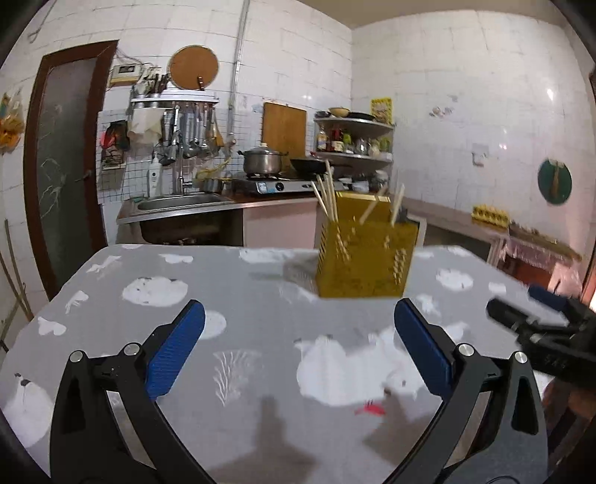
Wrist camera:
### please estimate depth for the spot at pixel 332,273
It's roughly 14 inches from the lens.

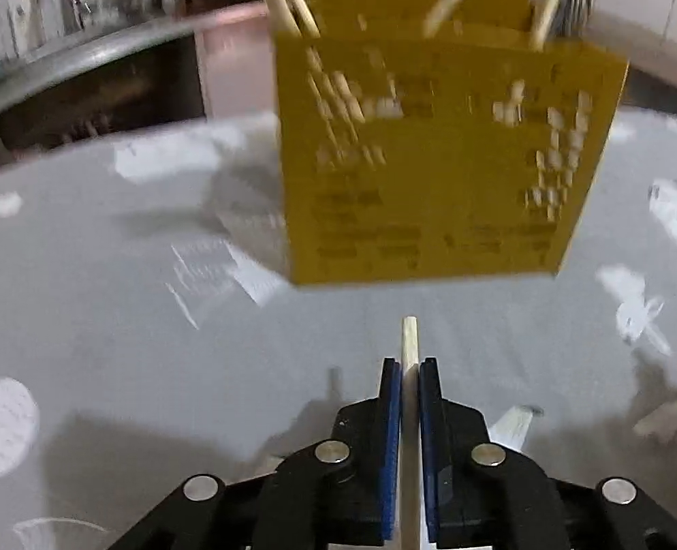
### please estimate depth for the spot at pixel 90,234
It's roughly 10 inches from the lens.

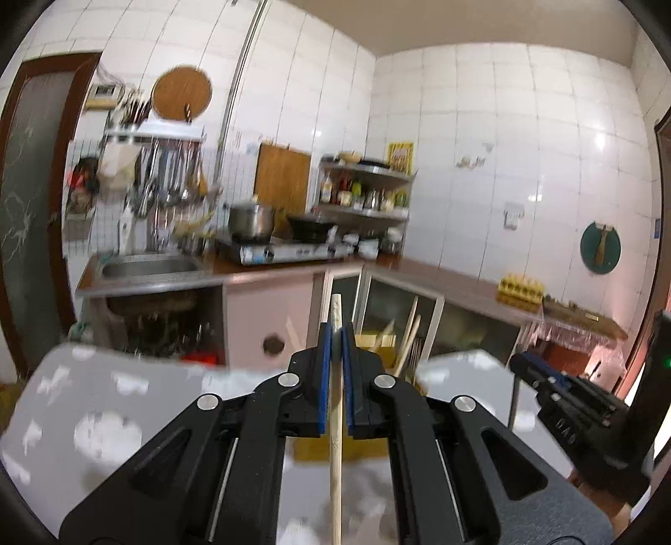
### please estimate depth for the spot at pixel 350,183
It's roughly 78 inches from the lens.

